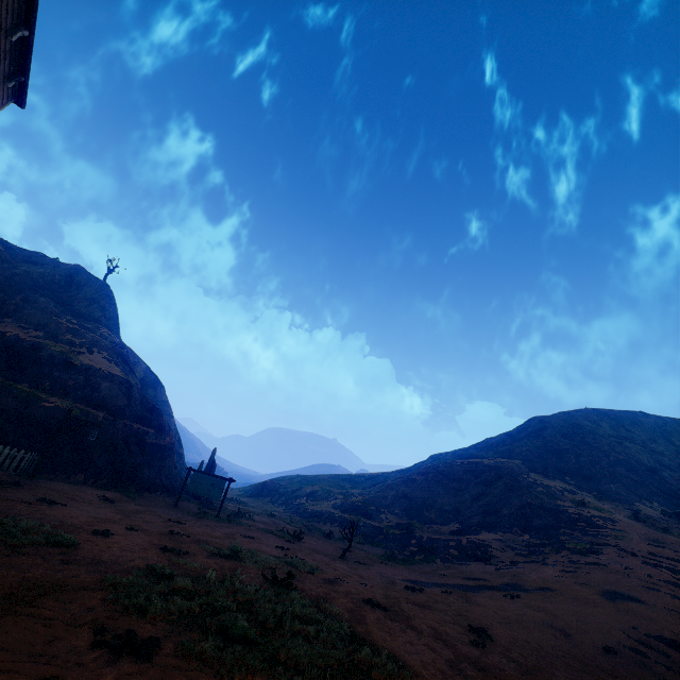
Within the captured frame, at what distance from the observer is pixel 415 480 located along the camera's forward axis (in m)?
38.1

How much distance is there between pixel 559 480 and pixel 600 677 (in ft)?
101

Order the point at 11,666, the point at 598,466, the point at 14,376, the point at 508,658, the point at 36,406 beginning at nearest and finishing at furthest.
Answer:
1. the point at 11,666
2. the point at 508,658
3. the point at 36,406
4. the point at 14,376
5. the point at 598,466

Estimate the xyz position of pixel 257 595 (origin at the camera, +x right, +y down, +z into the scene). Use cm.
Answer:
(-183, 567, 755)

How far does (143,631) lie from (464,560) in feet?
71.4

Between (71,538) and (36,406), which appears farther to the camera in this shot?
(36,406)

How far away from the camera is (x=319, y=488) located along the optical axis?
4884 cm

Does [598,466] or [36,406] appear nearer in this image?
[36,406]

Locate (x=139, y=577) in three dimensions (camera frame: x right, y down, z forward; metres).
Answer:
(-3.87, 4.59, 6.58)

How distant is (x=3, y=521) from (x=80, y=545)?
5.62 feet

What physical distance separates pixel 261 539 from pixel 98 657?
13.5 meters

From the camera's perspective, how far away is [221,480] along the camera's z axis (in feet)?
66.0

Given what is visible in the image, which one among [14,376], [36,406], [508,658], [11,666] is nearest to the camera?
[11,666]

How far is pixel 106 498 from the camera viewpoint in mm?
14992

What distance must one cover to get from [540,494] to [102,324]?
159 feet

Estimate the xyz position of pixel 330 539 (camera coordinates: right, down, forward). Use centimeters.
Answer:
(-68, 1499, 2558)

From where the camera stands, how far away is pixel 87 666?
3881 mm

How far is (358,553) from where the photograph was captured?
21375 mm

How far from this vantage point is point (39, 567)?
602 cm

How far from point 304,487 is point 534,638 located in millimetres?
42809

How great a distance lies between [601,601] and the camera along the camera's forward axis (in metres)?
13.6

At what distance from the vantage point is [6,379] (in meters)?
19.7

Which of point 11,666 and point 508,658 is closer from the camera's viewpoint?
point 11,666
